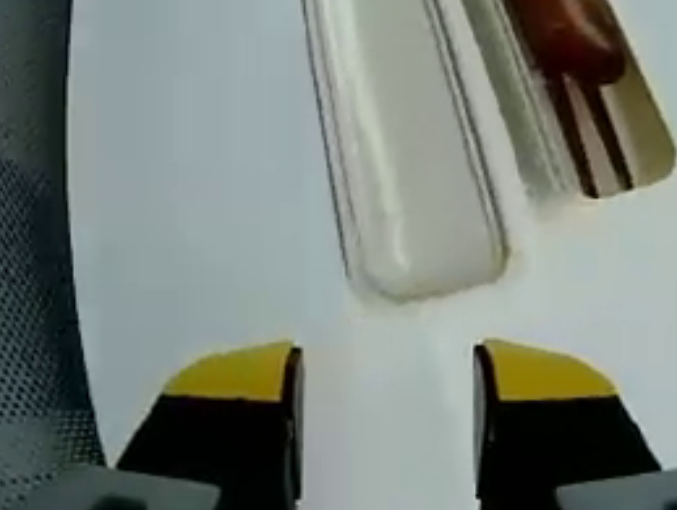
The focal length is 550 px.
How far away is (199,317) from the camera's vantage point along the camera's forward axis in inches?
7.34

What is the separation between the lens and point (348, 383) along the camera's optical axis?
0.183 m

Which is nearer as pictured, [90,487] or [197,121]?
[90,487]

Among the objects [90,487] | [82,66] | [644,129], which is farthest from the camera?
[82,66]

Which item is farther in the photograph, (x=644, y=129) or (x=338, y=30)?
(x=338, y=30)

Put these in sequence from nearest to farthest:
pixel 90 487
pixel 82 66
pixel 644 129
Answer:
pixel 90 487, pixel 644 129, pixel 82 66

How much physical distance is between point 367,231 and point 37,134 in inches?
5.77

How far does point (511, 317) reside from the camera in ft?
0.612

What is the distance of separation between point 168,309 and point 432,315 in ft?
0.295

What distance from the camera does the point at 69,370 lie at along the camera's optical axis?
0.636 feet

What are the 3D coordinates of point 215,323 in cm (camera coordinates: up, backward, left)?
(-2.5, -18.6, 4.2)

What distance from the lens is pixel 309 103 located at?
202 mm

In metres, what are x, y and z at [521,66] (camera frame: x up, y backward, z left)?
(0.069, -0.190, -0.069)

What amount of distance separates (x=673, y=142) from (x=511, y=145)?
0.063 metres

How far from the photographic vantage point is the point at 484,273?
7.46 inches

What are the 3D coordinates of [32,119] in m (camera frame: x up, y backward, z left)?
(0.051, -0.209, 0.134)

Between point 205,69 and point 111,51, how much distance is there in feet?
0.145

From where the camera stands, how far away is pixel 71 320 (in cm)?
20.4

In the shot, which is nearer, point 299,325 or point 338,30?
point 299,325

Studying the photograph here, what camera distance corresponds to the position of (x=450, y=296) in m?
0.188

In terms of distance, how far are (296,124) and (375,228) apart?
49mm

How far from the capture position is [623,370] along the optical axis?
18.3cm
